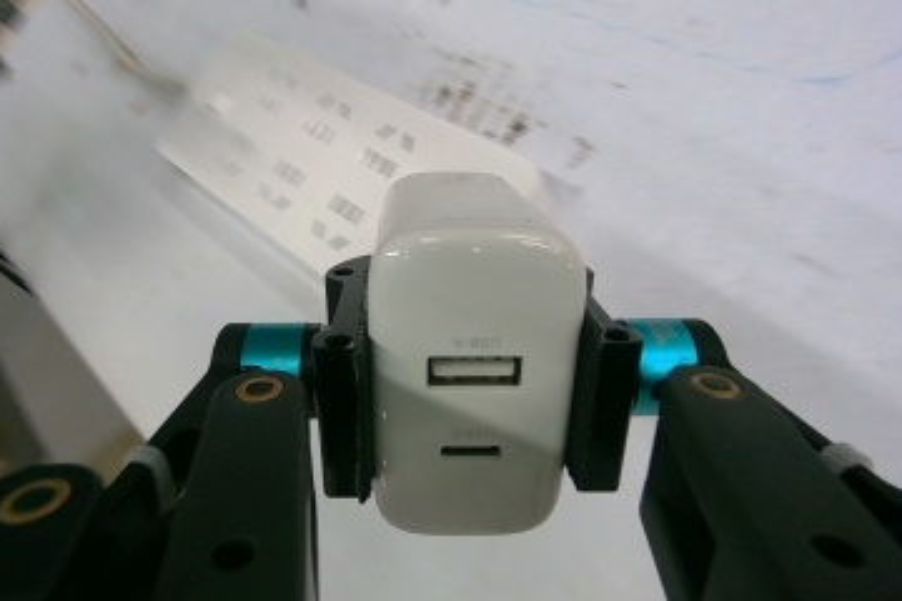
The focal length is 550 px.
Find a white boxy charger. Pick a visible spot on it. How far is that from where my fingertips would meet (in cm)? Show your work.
Where the fingertips would meet: pixel (443, 331), depth ≈ 11.2 cm
White boxy charger: pixel (477, 281), depth ≈ 8.2 cm
Ahead = object depth - fingertip depth = 8.2 - 11.2 = -3.0 cm
Right of the fingertips ≈ 0.3 cm
Down from the fingertips ≈ -0.9 cm
Straight-line distance = sqrt(ahead^2 + right^2 + down^2) = sqrt((-3.0)^2 + 0.3^2 + (-0.9)^2) = 3.1 cm
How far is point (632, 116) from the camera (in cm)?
23.3
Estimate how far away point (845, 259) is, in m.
0.187
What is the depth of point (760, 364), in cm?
18.9
